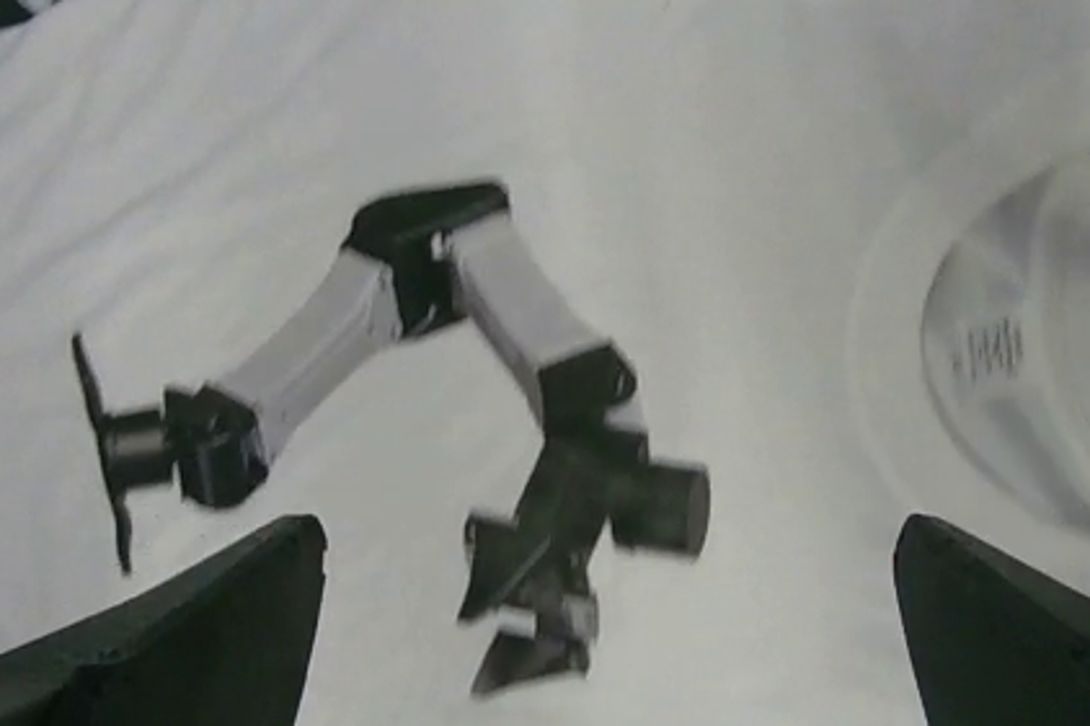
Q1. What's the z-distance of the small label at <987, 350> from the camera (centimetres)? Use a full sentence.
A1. The small label at <987, 350> is at a depth of 34.8 cm.

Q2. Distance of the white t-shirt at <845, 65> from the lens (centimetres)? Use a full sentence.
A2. The estimated depth of the white t-shirt at <845, 65> from the camera is 35.8 cm.

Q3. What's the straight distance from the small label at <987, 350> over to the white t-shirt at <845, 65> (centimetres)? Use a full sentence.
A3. The distance of the small label at <987, 350> from the white t-shirt at <845, 65> is about 11.2 cm.

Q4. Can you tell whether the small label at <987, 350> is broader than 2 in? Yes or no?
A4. No

